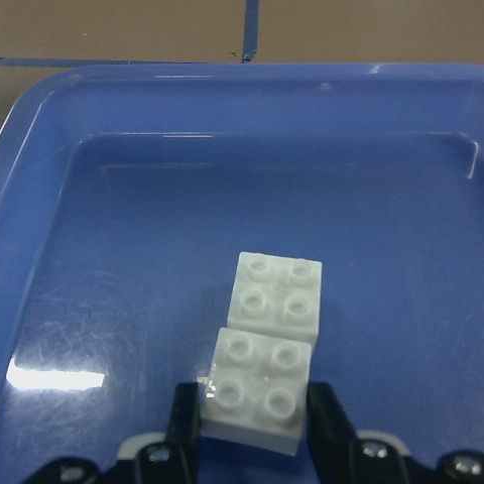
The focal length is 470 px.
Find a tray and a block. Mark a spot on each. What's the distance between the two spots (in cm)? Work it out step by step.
Tray: at (73, 299), depth: about 19.7 cm
Block: at (254, 392), depth: about 15.1 cm
Difference across the image: about 7.7 cm
Depth difference = 19.7 - 15.1 = 4.6 cm
Straight-line distance = sqrt(difference across the image^2 + depth difference^2) = sqrt(7.7^2 + 4.6^2) = 9.0 cm
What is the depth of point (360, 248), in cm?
21.1
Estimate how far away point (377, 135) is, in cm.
26.0
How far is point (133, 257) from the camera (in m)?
0.211
